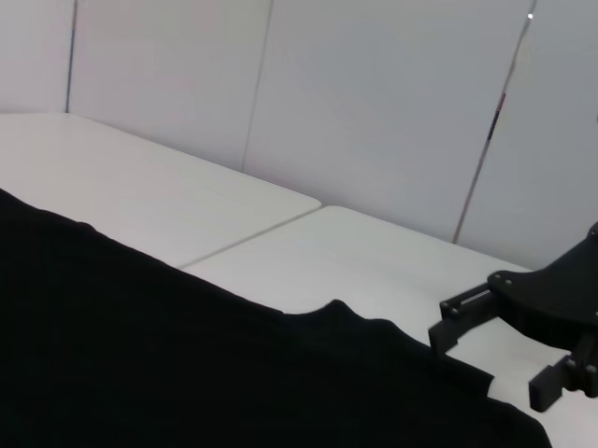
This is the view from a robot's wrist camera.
Q1. Estimate depth: point <595, 102>.
A1. 72.9 centimetres.

Q2. If you measured straight from point <595, 102> to point <30, 43> with a ruler, what would you get?
A2. 88.5 centimetres.

Q3. Depth of point <485, 185> from the viewer?
A3. 81.0 centimetres.

Q4. quick q: point <563, 34> under 50 centimetres from the cam? Return a boolean.
A4. False

Q5. How far back from the lens is point <30, 43>?
A5. 98.4 centimetres.

Q6. Tell me the distance from the camera to point <304, 66>.
A6. 88.1 centimetres.

